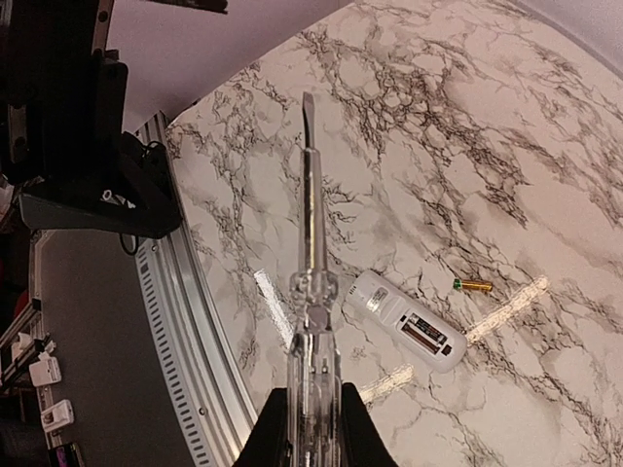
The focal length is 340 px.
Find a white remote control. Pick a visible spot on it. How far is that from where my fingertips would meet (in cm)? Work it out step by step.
Where the fingertips would meet: pixel (311, 398), depth ≈ 9.4 cm
White remote control: pixel (422, 331), depth ≈ 31.5 cm
Forward = object depth - fingertip depth = 31.5 - 9.4 = 22.1 cm
Right of the fingertips ≈ 11.8 cm
Down from the fingertips ≈ 5.0 cm
Distance = √(forward² + right² + down²) = √(22.1² + 11.8² + 5.0²) = 25.5 cm
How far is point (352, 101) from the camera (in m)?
0.478
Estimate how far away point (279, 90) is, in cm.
54.8
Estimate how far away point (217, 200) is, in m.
0.506
